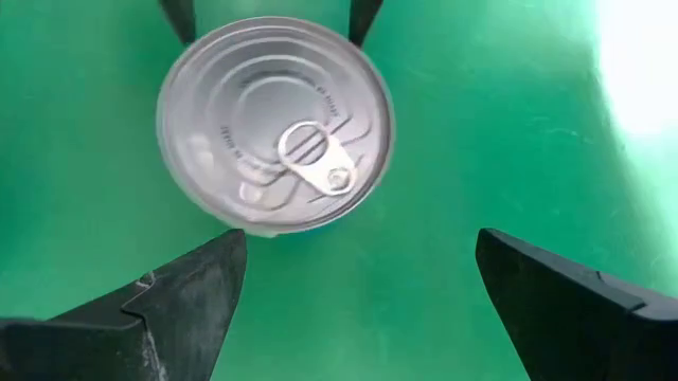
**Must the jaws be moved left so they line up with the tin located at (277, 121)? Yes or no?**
Yes

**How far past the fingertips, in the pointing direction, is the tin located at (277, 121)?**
Roughly 3.6 centimetres

